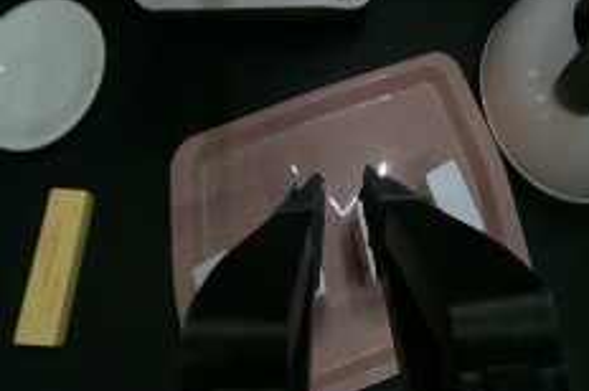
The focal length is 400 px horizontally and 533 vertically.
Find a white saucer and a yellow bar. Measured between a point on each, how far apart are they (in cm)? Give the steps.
White saucer: pixel (52, 54), depth ~ 32.8 cm
Yellow bar: pixel (49, 298), depth ~ 26.0 cm
Gap across the image ~ 14.0 cm
Depth gap = 32.8 - 26.0 = 6.8 cm
Straight-line distance = sqrt(gap across the image**2 + depth gap**2) = sqrt(14.0**2 + 6.8**2) = 15.6 cm
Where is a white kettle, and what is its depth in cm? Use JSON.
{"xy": [569, 115], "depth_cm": 24.3}
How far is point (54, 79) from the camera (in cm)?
31.9
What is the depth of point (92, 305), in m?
0.261
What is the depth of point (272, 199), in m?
0.278
